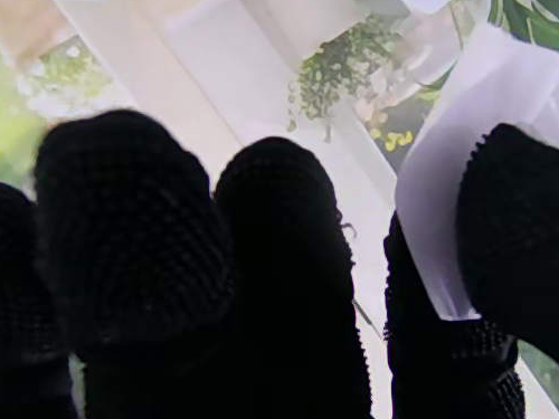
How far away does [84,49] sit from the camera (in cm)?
43.9

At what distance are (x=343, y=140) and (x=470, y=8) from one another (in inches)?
5.91

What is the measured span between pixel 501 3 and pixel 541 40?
0.045 m

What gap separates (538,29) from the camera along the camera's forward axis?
1.674 feet

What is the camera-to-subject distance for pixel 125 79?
17.46 inches

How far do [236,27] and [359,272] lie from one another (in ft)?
0.664

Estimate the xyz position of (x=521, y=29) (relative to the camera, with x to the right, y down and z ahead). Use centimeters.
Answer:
(19.6, -14.4, 50.6)

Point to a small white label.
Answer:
(483, 102)

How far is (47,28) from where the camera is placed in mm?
435

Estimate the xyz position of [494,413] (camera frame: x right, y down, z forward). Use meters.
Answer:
(0.041, 0.039, 0.112)

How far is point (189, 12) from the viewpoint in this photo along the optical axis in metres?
0.453

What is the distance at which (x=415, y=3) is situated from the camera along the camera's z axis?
486 millimetres

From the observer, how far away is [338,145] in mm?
467

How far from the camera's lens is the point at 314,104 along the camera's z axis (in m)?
0.465
